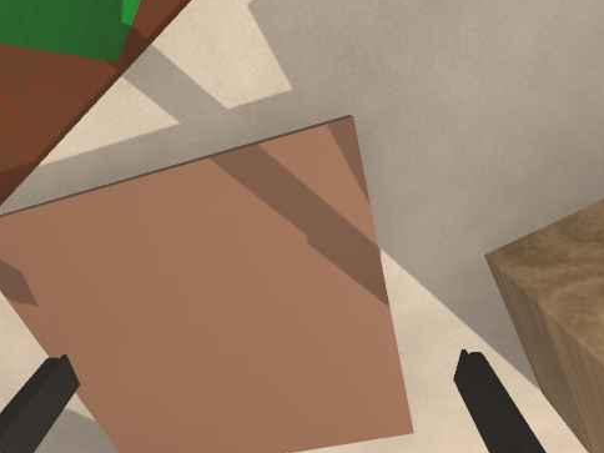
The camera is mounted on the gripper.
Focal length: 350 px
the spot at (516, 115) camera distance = 9 centimeters
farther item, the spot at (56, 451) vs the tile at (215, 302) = the spot at (56, 451)
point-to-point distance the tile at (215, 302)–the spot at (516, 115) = 9 centimeters
